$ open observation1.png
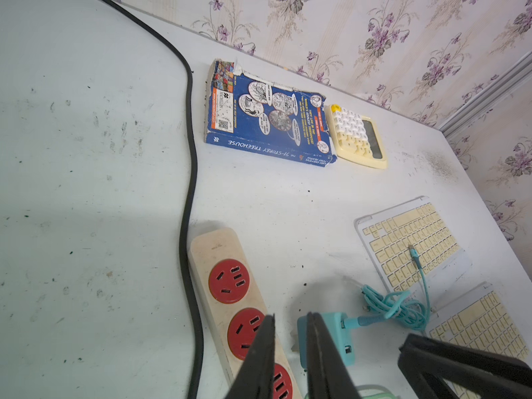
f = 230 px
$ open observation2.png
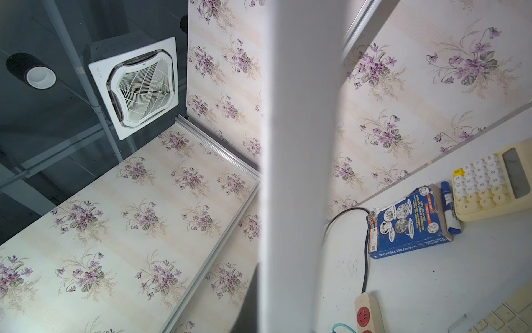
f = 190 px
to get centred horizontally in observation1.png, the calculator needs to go left.
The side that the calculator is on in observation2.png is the right.
